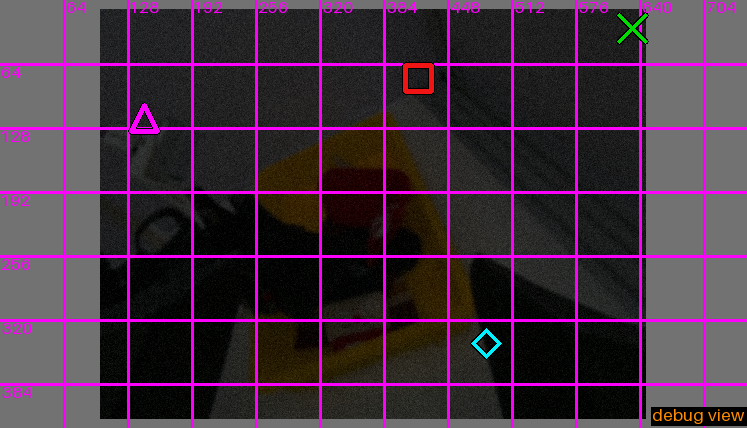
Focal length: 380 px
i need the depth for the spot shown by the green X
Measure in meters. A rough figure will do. 0.33
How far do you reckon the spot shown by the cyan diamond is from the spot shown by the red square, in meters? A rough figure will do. 0.69
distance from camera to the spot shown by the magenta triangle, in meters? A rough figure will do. 0.62
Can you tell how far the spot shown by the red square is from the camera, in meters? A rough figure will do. 0.75
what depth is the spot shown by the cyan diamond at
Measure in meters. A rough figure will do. 0.13
